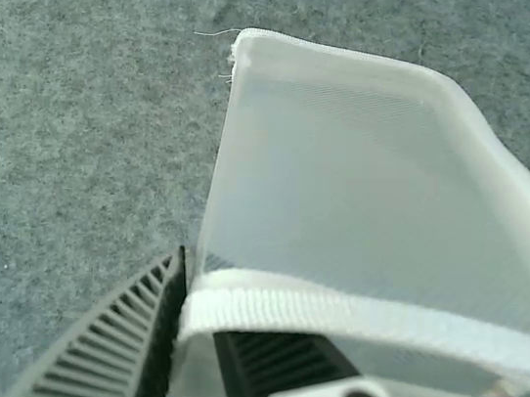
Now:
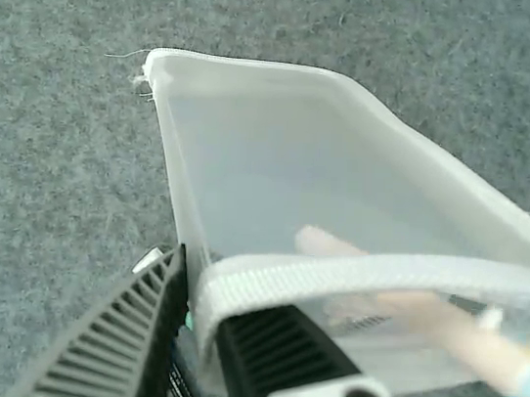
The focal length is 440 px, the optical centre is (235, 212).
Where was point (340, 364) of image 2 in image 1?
on the gripper
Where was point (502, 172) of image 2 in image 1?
out of view
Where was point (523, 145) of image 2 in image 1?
out of view
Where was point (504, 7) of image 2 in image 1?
out of view
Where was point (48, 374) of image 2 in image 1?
on the gripper
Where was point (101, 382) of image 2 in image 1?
on the gripper
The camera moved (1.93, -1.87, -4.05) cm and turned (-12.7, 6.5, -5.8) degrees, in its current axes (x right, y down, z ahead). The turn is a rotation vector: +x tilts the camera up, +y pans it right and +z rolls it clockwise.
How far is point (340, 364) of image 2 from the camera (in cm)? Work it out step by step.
Same point in image 1: it moves with the camera, so can't triangulate
Depth ~ 8.4 cm
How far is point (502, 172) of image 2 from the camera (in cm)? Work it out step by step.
Same point in image 1: out of view, so can't triangulate
Depth ~ 28.7 cm
